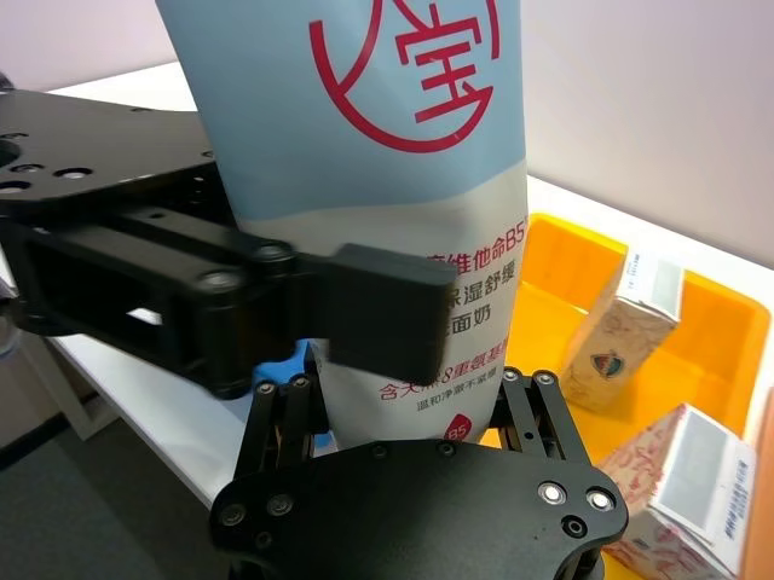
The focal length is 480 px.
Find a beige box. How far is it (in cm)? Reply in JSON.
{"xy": [635, 313], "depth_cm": 25.8}
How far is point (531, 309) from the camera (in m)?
0.39
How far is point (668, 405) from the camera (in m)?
0.32
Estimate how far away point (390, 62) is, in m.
0.08
